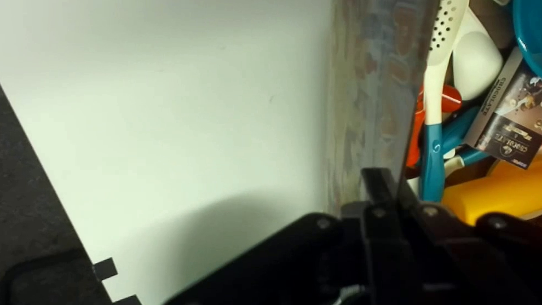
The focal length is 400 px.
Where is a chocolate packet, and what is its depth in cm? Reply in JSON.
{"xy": [528, 113], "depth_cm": 27.1}
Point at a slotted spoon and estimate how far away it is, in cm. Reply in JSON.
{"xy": [434, 111], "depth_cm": 27.9}
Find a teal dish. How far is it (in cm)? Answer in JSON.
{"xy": [541, 15], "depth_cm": 25.1}
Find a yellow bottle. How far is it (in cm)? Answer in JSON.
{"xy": [511, 194], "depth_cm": 28.4}
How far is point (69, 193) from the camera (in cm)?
35.0
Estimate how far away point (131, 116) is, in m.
0.342
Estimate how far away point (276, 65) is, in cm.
34.7
